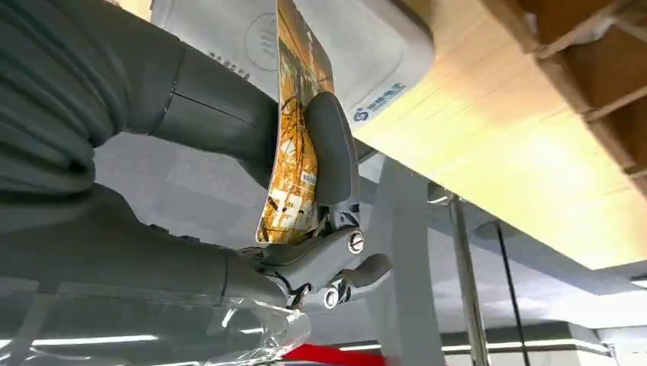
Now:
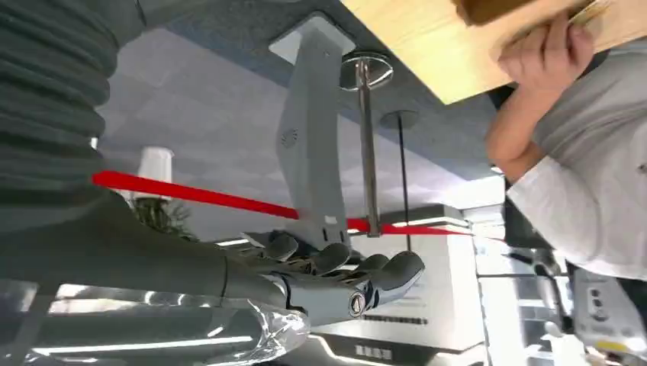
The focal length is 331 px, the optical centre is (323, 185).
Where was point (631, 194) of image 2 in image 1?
out of view
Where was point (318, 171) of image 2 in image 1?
[410, 306]
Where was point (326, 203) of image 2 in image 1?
[422, 348]
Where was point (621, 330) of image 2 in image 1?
out of view
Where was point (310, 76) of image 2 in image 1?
[395, 197]
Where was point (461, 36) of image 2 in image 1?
[621, 205]
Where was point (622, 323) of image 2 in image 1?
out of view
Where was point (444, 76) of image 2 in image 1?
[590, 242]
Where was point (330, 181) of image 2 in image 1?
[425, 318]
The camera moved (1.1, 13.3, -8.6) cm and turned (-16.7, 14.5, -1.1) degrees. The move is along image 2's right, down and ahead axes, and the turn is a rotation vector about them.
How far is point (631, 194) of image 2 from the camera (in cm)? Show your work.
In image 1: out of view, so can't triangulate
Depth ≈ 65.4 cm
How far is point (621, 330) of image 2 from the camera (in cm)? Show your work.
In image 1: out of view, so can't triangulate
Depth ≈ 139.3 cm
